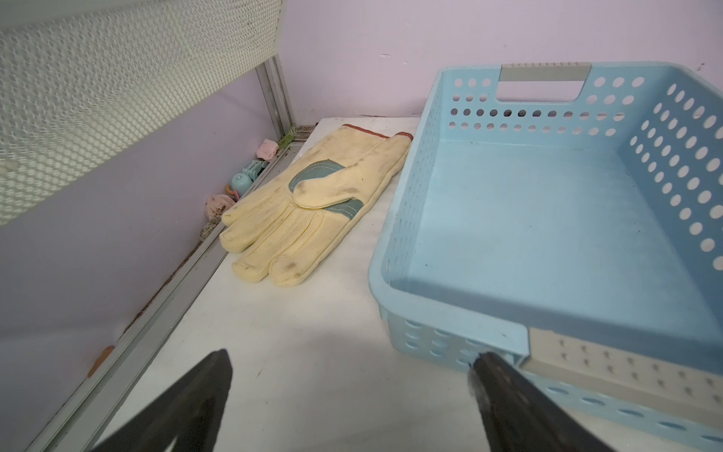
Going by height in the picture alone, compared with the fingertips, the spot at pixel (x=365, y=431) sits lower.
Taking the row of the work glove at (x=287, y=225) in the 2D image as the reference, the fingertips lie below it.
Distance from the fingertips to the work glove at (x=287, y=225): 18.5 cm.
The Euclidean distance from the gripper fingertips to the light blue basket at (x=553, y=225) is 22.9 cm.
